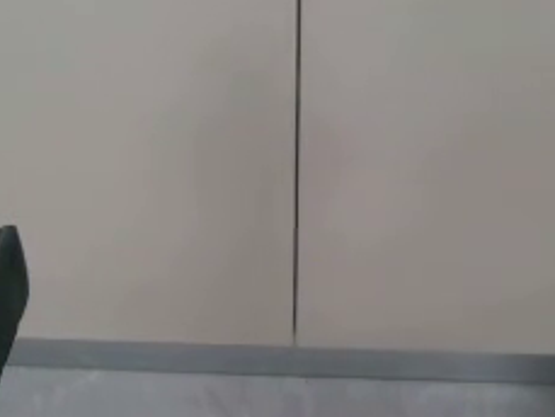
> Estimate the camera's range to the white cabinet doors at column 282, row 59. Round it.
25 in.
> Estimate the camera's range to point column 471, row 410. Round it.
35 in.
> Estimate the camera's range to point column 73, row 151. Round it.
27 in.
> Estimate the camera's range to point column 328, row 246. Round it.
29 in.
